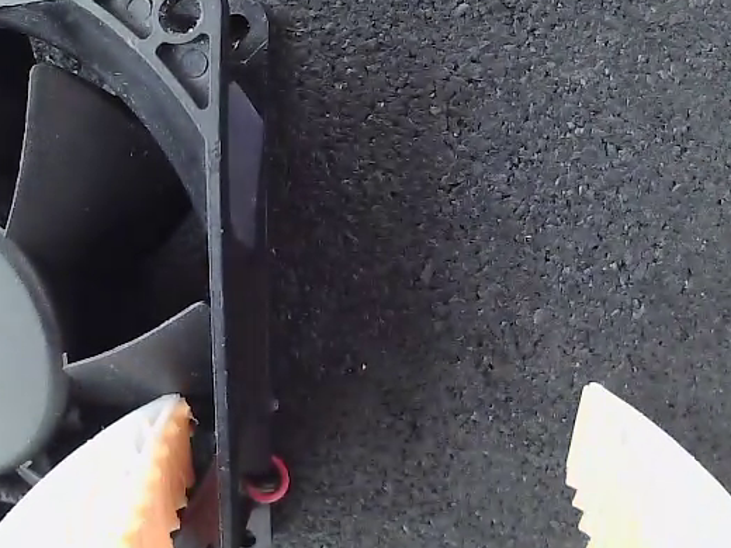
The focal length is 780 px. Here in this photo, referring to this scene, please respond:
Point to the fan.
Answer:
[63,242]

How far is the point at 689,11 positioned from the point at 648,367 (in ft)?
0.204

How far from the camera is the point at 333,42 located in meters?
0.118

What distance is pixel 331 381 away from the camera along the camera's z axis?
13.2 centimetres

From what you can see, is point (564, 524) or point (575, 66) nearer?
point (575, 66)

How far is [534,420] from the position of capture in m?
0.131

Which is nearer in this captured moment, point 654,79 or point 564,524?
point 654,79

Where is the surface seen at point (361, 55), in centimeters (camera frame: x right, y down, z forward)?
(-0.1, -3.4, 11.8)

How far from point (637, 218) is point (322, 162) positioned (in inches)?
2.06

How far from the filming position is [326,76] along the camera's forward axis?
0.392 feet

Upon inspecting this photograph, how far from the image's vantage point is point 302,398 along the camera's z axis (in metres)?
0.134

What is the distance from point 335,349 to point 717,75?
0.081 metres

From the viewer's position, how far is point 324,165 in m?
0.123

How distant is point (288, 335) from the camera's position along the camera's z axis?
0.430 feet

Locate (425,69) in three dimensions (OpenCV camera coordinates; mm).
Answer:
(9, -32, 118)

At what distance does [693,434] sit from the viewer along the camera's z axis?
0.424 feet
